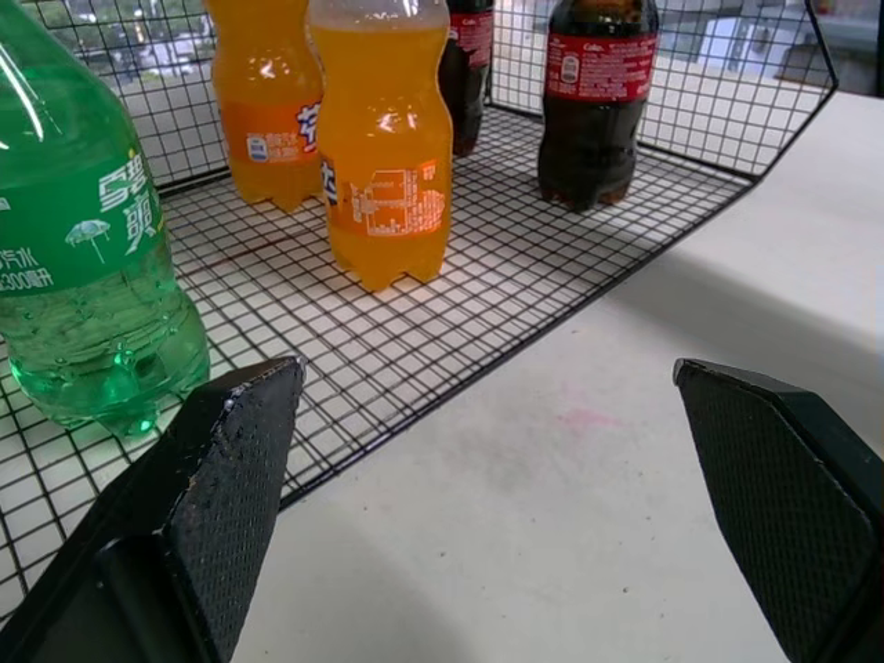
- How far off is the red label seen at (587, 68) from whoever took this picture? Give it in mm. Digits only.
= 292
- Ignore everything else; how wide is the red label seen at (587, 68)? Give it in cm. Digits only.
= 3.1
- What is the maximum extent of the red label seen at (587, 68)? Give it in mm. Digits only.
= 56
